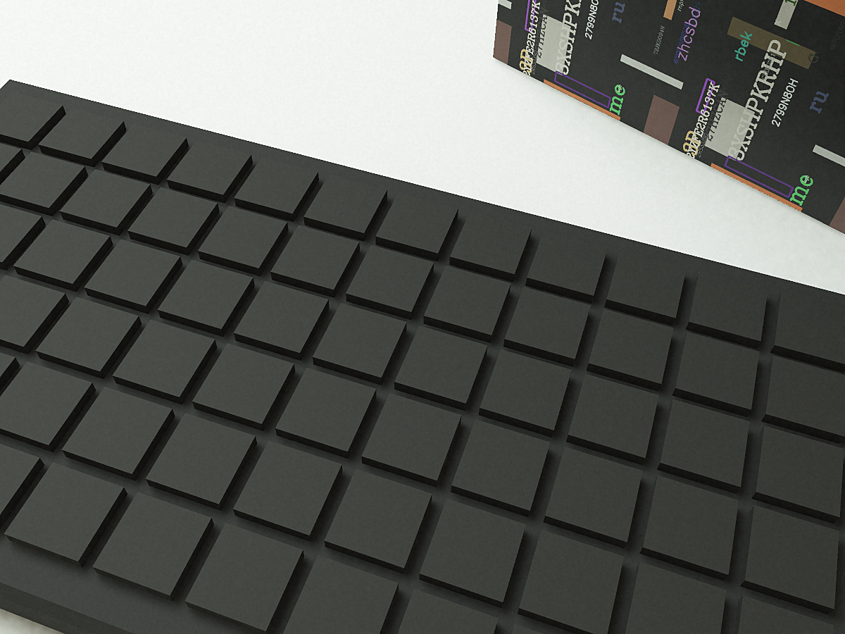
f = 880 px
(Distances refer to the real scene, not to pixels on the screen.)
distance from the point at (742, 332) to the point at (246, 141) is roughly 136 mm
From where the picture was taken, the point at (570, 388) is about 191 mm away.
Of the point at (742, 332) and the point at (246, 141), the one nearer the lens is the point at (742, 332).
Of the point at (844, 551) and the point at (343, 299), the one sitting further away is the point at (343, 299).
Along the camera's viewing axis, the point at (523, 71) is 279 mm out.
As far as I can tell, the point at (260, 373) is 188 mm from the camera.
